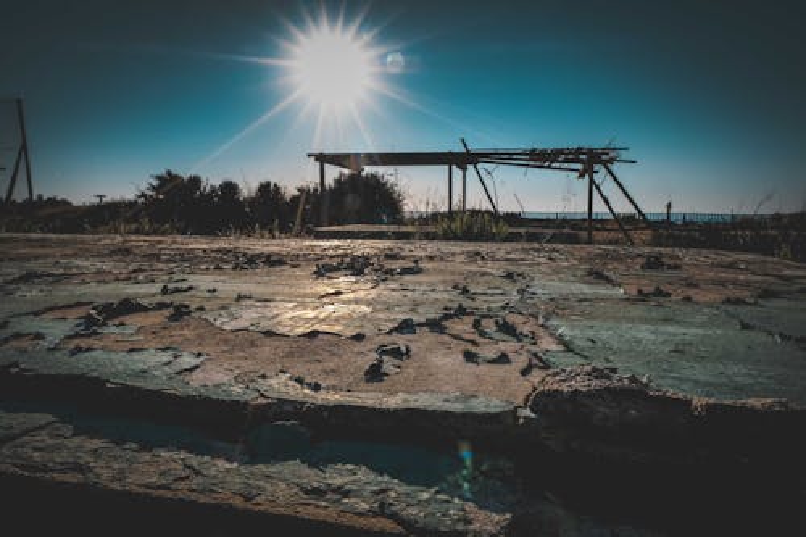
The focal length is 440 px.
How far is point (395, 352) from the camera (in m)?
1.06
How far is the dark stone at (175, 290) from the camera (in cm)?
196.2
